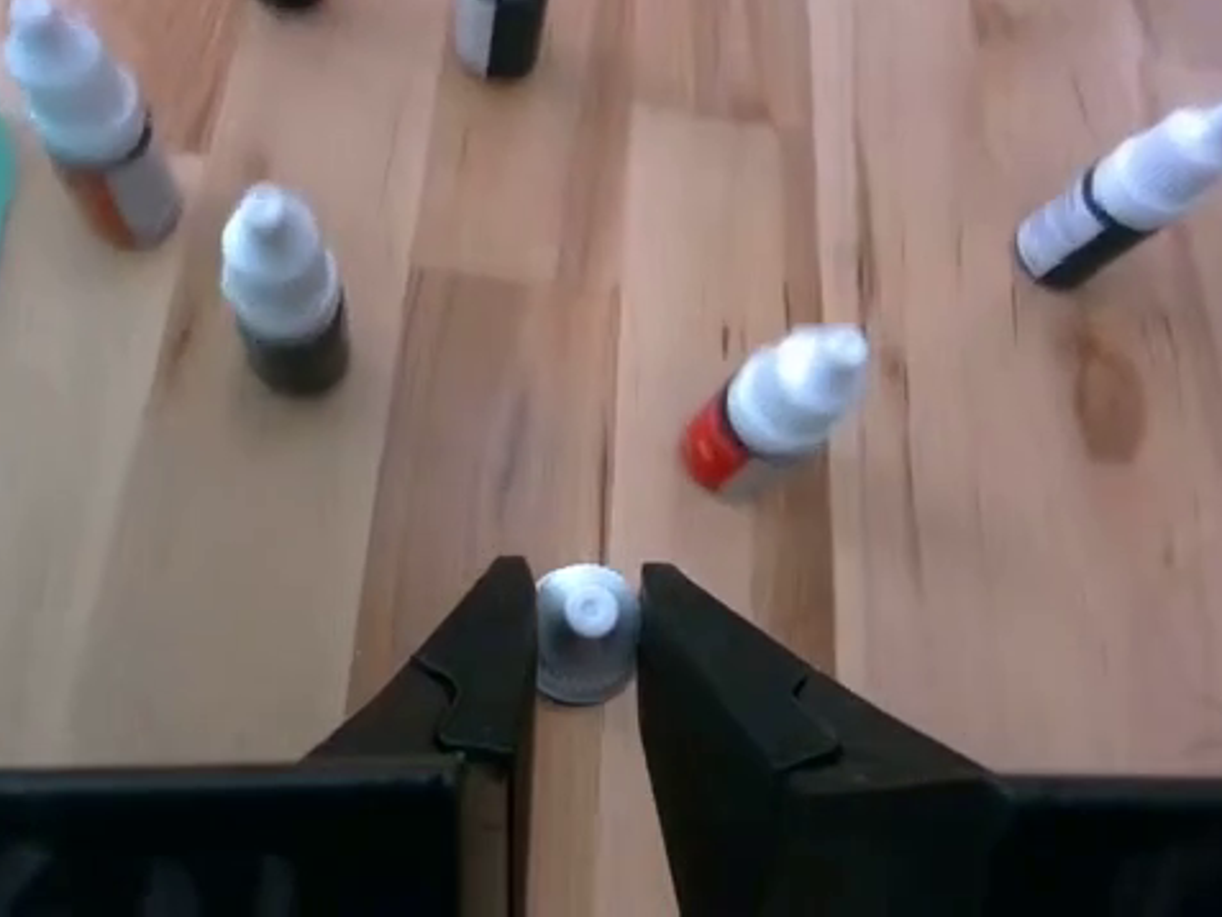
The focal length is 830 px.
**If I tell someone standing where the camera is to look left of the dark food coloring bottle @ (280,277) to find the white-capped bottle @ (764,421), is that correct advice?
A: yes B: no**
B

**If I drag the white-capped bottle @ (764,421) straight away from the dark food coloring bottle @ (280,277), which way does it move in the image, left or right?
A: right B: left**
A

